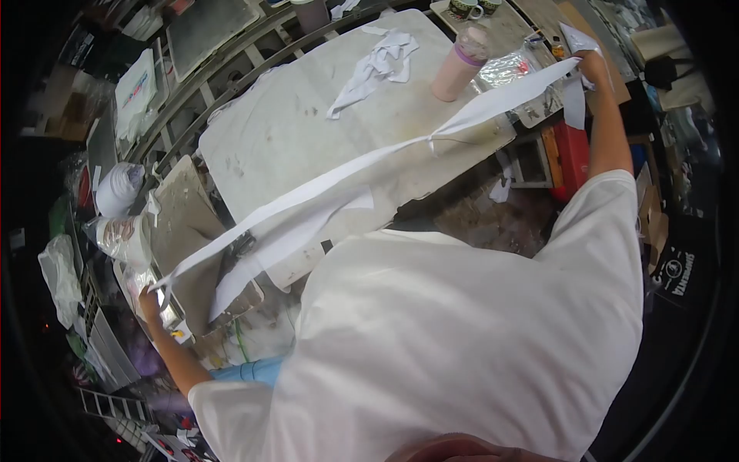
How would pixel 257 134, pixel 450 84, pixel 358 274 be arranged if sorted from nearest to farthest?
pixel 358 274 → pixel 450 84 → pixel 257 134

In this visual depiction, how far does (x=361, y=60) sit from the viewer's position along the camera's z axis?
21.56 inches

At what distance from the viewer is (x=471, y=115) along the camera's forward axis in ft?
1.327

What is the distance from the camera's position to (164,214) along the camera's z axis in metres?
0.607

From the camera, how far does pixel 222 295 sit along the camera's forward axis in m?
0.635

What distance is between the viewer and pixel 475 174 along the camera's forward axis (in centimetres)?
136.2

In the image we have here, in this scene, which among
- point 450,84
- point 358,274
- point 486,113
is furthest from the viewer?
point 450,84

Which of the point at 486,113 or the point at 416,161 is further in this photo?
the point at 416,161

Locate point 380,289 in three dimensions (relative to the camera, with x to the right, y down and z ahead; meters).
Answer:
(0.012, 0.079, 0.289)

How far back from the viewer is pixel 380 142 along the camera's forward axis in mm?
605

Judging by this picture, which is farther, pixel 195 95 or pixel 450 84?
pixel 195 95

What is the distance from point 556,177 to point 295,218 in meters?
1.236

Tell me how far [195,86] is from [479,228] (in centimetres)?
166.6

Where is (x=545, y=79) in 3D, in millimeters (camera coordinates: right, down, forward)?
(364, -307, 323)

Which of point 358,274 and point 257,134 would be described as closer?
point 358,274

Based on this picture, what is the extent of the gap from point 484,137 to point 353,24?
0.560m

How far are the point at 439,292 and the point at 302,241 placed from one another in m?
0.462

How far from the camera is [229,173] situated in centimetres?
59.8

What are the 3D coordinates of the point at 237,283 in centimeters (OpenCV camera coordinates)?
(-41.0, 17.7, 63.7)

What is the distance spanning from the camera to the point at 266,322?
148.2 centimetres

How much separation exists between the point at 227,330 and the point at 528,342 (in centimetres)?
193.7

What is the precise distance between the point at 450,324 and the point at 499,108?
1.316ft

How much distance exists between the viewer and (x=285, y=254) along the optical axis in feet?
2.051
